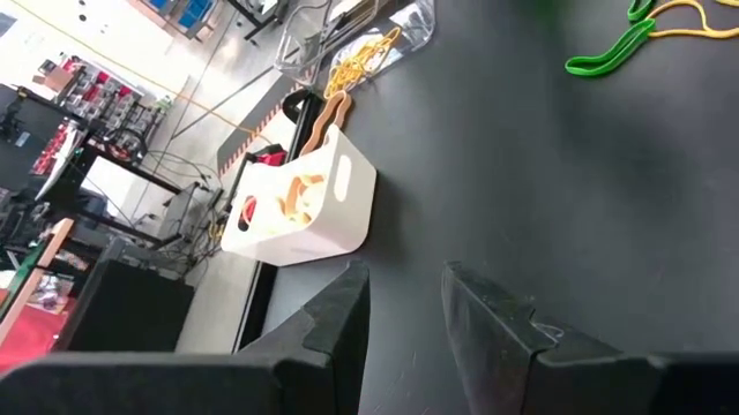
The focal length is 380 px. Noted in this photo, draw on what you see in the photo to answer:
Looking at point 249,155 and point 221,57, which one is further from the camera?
point 221,57

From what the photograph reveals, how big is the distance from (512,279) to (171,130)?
587.5cm

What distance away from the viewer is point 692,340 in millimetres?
216

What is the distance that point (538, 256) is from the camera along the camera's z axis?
296 millimetres

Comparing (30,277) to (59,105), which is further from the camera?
(59,105)

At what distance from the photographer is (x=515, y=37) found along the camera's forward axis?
427 mm

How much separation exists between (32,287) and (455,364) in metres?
2.682

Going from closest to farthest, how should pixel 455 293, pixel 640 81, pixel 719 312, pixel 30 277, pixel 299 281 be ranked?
pixel 455 293 < pixel 719 312 < pixel 640 81 < pixel 299 281 < pixel 30 277

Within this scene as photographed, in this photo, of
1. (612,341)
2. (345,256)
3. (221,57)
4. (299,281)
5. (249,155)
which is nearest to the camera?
(612,341)

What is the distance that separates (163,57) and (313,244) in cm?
610.7

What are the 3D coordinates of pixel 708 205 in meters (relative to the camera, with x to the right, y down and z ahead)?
(0.216, -0.003, 0.238)

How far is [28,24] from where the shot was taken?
4387mm

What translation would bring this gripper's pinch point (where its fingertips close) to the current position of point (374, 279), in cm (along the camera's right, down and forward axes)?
(-0.8, 5.4, 29.2)

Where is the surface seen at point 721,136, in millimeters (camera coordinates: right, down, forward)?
(237, -51, 251)

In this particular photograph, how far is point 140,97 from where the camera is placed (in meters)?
5.293

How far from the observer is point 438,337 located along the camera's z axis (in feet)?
1.059

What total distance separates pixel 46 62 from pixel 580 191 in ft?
20.262

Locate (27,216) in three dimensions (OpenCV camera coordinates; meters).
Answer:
(-2.363, 0.035, 2.528)

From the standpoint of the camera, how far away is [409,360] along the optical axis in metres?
0.331

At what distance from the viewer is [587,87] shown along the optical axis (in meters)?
0.336

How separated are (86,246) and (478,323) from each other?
10.716 feet

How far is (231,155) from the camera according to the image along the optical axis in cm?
337.1

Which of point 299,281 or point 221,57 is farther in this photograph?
point 221,57

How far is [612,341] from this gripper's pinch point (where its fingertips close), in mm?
206

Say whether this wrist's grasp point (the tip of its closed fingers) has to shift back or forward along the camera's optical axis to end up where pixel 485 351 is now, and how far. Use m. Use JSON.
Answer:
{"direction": "back", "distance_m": 0.037}

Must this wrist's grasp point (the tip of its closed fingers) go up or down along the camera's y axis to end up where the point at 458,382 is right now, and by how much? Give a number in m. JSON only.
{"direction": "down", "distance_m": 0.116}

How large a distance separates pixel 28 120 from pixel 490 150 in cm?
315.4
